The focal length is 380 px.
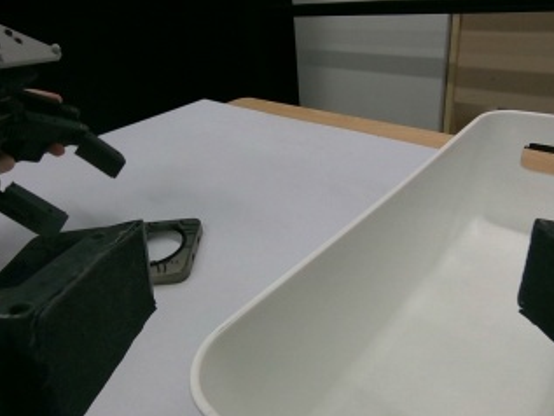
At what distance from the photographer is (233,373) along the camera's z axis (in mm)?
139

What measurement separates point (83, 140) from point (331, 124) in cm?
36.8

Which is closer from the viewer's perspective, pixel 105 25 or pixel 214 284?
pixel 214 284

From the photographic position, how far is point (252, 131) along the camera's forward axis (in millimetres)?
571

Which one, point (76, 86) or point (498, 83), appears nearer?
point (76, 86)

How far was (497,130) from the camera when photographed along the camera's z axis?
0.263 meters

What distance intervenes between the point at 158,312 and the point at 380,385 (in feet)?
0.526

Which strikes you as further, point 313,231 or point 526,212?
point 313,231

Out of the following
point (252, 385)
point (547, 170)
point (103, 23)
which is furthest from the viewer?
point (103, 23)

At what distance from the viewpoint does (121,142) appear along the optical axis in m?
0.611

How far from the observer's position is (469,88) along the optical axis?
139.7 cm

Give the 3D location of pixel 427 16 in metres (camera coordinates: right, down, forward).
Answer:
(0.562, -0.715, 1.376)

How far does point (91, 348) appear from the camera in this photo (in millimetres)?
72

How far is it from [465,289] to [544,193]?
0.307ft

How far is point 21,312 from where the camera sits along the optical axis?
0.061 metres

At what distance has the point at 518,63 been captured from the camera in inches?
48.90

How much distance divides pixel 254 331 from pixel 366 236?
0.241 ft

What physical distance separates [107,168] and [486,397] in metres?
0.336

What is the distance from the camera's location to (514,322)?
0.219 meters

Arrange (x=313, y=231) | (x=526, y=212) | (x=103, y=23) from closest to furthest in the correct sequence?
(x=526, y=212)
(x=313, y=231)
(x=103, y=23)

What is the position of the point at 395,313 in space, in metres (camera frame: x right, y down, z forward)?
(0.075, 0.066, 0.234)

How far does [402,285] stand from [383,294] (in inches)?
0.98

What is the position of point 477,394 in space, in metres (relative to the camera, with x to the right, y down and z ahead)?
(0.103, 0.095, 0.187)
